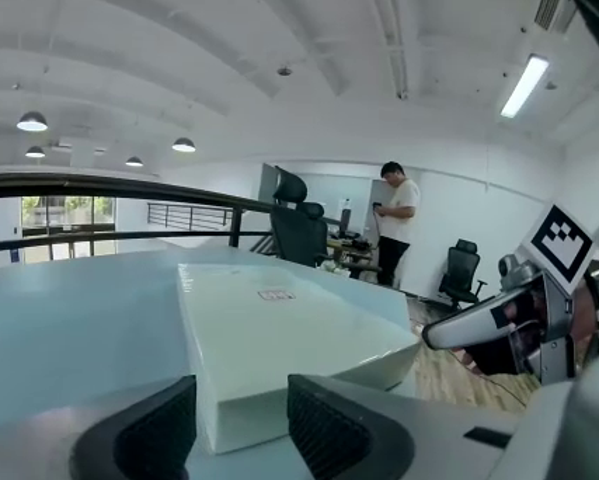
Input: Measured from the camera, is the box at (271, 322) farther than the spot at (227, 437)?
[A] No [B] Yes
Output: B
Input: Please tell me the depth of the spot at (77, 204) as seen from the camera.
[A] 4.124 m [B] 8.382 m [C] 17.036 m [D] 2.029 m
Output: A
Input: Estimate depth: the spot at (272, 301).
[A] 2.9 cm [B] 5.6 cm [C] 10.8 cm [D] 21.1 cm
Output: D
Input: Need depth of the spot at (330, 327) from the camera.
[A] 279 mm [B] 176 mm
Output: B
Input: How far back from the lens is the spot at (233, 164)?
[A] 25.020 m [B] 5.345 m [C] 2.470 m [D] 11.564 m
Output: B
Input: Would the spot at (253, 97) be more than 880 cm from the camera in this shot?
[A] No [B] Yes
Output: A
